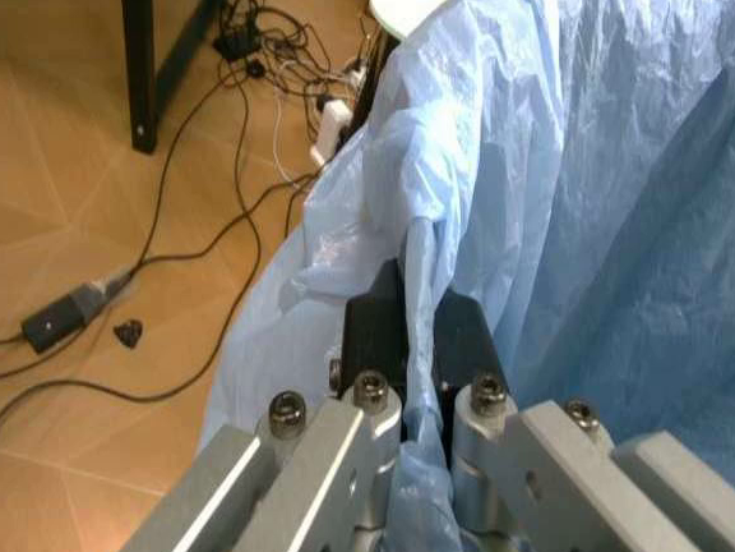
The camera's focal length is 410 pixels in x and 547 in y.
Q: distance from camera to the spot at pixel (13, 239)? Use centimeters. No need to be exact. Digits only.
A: 92
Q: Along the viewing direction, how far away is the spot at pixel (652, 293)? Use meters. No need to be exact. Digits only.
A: 0.18
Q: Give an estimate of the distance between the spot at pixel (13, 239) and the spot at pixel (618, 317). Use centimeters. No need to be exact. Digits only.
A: 116
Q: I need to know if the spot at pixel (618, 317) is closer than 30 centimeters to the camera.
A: Yes.
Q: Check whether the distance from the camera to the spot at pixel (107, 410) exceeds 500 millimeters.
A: Yes.
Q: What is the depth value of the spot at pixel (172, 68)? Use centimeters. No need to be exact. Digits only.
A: 127
